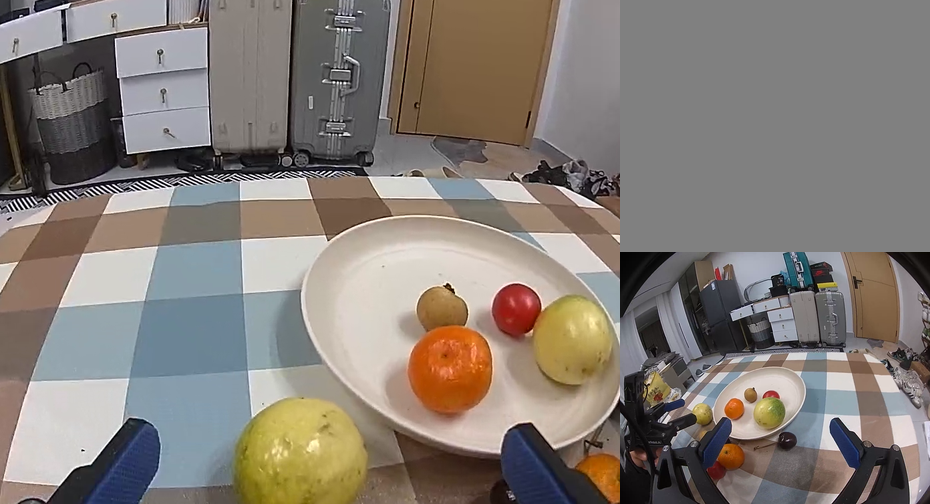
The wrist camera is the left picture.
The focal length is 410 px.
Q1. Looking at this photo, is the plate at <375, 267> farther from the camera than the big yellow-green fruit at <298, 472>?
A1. Yes

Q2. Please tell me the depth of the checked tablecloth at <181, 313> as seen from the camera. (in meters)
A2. 0.243 m

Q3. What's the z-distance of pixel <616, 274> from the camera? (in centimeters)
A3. 30.6 cm

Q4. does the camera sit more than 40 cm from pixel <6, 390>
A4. No

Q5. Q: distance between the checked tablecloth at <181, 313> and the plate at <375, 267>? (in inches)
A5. 5.2 in

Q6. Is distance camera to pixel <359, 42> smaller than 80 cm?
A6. No

